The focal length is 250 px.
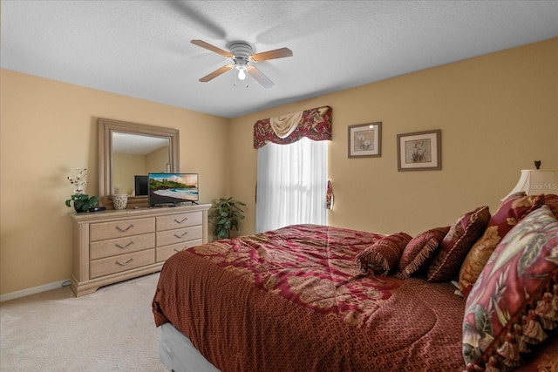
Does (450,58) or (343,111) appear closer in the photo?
(450,58)

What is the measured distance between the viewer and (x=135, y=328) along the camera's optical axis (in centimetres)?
221

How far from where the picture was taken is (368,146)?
10.3 ft

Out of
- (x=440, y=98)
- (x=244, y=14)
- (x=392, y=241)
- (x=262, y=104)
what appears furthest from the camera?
(x=262, y=104)

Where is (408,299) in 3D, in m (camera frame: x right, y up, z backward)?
(0.54, -0.47, -1.05)

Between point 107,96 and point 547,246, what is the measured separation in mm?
4318

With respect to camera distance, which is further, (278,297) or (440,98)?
(440,98)

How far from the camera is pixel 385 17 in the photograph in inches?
73.2

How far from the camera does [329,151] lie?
11.5 feet

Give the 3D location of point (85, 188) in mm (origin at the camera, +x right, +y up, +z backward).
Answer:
(-2513, -34, -3258)

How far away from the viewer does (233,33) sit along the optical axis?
2051mm

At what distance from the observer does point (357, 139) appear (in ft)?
10.5

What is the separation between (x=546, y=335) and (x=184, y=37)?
263 centimetres

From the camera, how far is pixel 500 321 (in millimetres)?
633

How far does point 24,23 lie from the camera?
6.24ft

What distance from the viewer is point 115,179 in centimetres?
345

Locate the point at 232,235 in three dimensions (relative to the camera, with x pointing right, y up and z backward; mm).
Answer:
(-905, -964, -4855)

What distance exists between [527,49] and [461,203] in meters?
1.44

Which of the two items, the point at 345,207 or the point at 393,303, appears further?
the point at 345,207

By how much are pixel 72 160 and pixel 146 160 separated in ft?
2.82

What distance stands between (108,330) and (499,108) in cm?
403

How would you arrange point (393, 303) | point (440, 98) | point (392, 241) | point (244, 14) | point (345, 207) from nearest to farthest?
point (393, 303) < point (392, 241) < point (244, 14) < point (440, 98) < point (345, 207)

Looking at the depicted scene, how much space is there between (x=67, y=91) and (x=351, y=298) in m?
3.93
